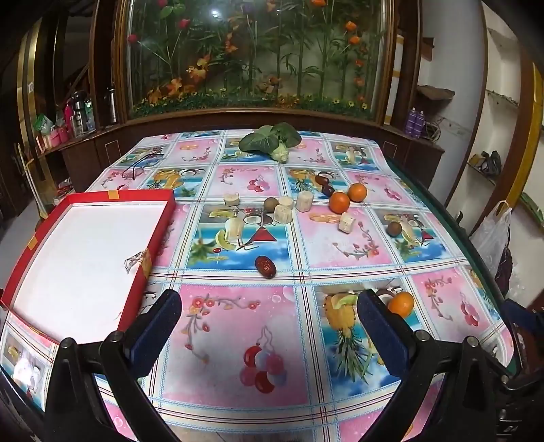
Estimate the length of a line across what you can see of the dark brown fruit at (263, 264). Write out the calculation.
Actual size ≈ 2.7 cm
Edge pixels: (256, 257), (274, 275)
Size in the image = √((274 − 256)² + (275 − 257)²) = 25 px
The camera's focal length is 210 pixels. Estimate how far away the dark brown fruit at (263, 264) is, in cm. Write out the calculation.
Depth = focal length × actual size ÷ size in the image = 210 × 2.7 ÷ 25 = 22.7 cm
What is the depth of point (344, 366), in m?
0.150
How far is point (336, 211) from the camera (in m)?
0.315
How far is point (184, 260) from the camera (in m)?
0.234
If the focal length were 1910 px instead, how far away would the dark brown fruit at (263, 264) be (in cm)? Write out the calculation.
Depth = focal length × actual size ÷ size in the image = 1910 × 2.7 ÷ 25 = 206.3 cm
